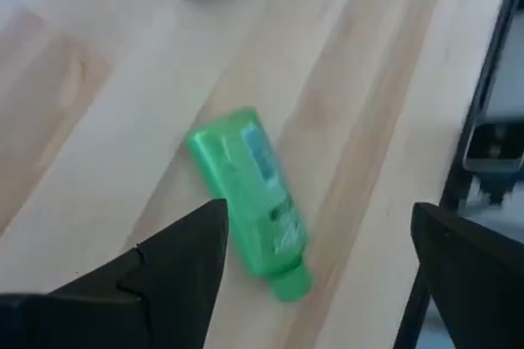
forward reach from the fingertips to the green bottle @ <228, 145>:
2.7in
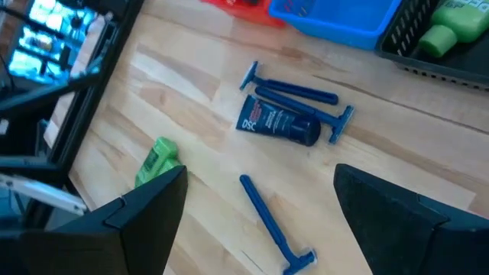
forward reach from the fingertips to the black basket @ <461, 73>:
2.9in
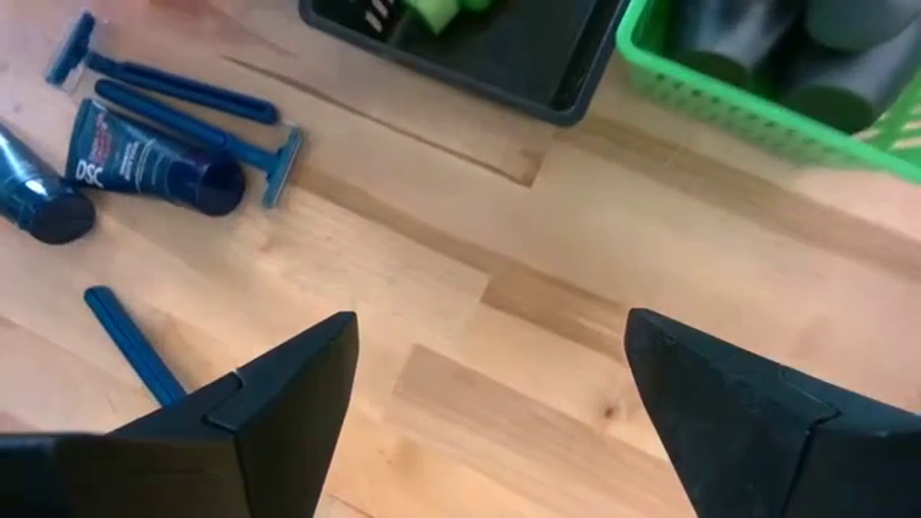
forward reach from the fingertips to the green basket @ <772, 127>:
2.9in
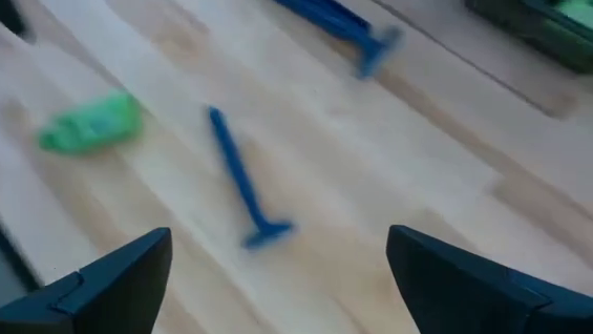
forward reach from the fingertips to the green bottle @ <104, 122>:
7.3in
